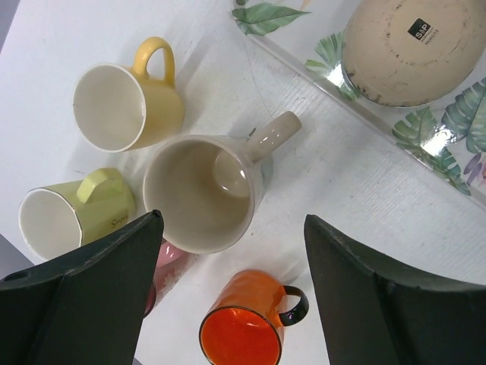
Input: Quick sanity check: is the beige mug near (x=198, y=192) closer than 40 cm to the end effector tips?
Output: yes
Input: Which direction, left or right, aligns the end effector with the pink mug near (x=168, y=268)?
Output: left
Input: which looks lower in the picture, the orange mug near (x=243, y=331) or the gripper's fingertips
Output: The orange mug near (x=243, y=331) is lower in the picture.
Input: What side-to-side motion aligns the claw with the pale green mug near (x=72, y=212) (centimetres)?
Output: Best guess: 17 cm left.
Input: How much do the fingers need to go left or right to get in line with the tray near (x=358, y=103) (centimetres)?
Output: Looks like 12 cm right.
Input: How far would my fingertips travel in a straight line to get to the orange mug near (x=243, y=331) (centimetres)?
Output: 28 cm.
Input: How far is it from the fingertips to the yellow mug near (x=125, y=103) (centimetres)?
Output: About 25 cm.
